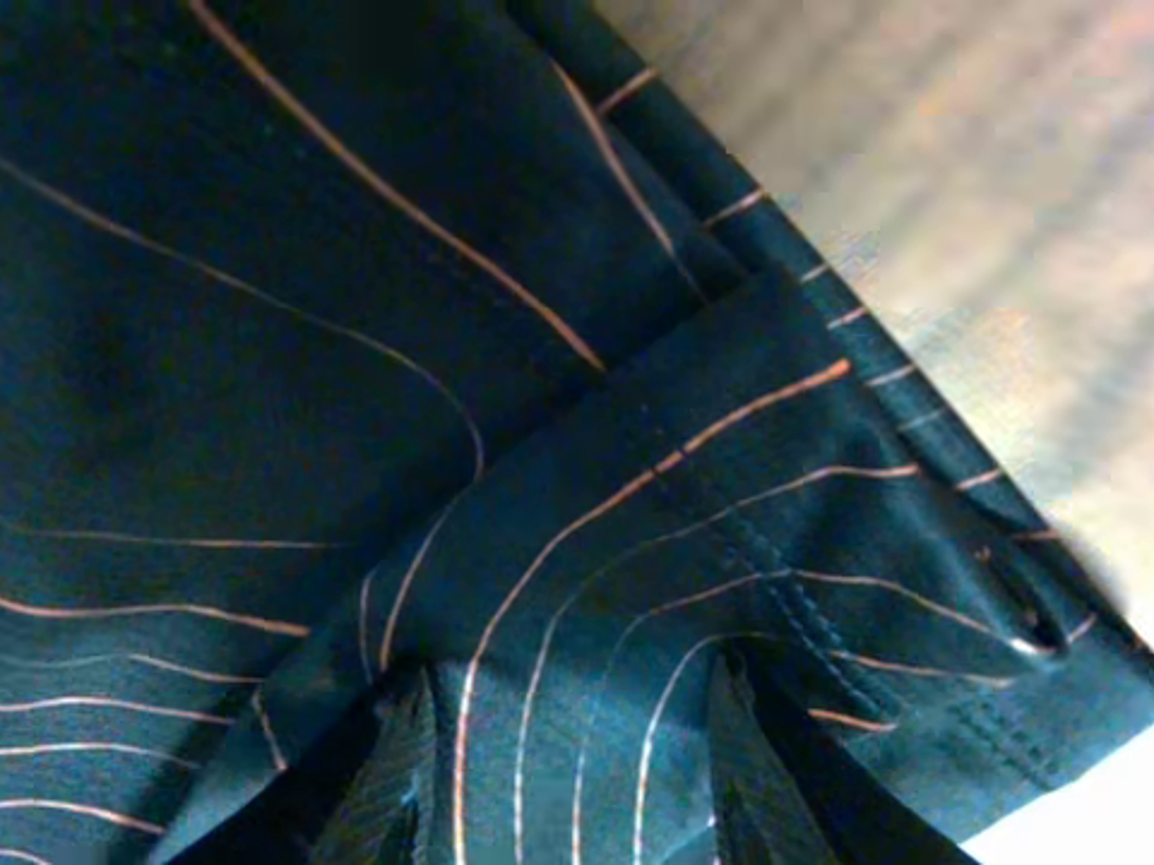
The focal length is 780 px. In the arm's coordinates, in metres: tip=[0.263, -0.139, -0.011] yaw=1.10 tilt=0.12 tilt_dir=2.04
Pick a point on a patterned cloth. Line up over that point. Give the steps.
Patterned cloth: pixel (414, 517)
Where the gripper would land: (561, 692)
Offset right in the image ≈ -0.017 m
Offset up in the image ≈ 0.024 m
Image right, in the arm's axes = (cos(yaw), sin(yaw)) = (cos(1.10), sin(1.10)) = (0.454, 0.891)
Image up, in the arm's axes = (-sin(yaw), cos(yaw)) = (-0.891, 0.454)
Move = offset right × image right + offset up × image up = -0.017 × (0.454, 0.891) + 0.024 × (-0.891, 0.454) = (-0.029, -0.004) m
New position = tip + move = (0.263, -0.139) + (-0.029, -0.004) = (0.234, -0.143) m
Distance to move = √((-0.029)² + (-0.004)²) = 0.029 m
Lined up before moving (within 0.02 m)? 0.029 ≥ 0.02, so no
